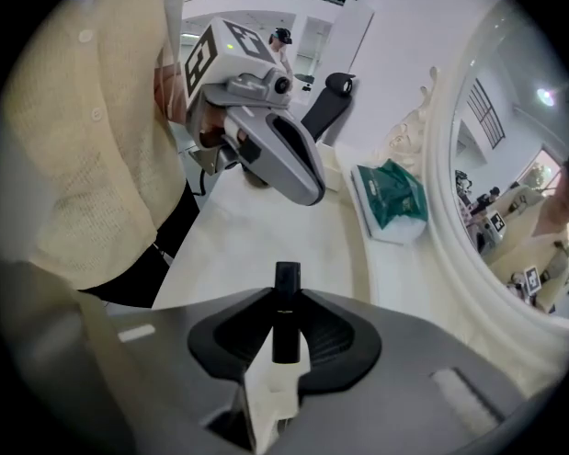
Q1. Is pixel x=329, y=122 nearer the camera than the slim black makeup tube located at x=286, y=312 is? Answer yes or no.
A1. No.

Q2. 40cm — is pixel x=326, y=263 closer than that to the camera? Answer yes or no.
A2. Yes.

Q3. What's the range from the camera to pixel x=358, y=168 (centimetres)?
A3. About 24.1cm.

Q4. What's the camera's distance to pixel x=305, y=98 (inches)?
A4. About 44.8in.

